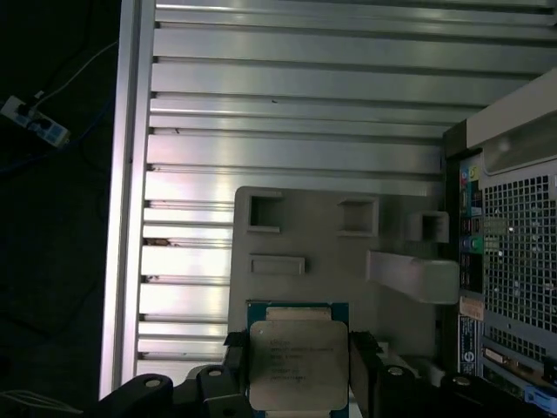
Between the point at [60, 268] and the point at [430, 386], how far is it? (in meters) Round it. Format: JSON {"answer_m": 1.32}
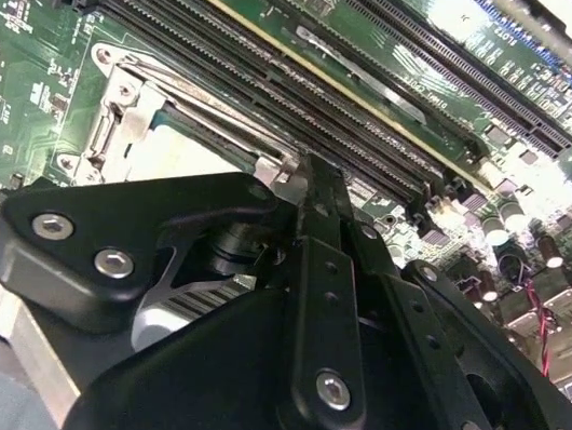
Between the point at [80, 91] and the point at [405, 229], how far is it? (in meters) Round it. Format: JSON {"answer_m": 0.14}
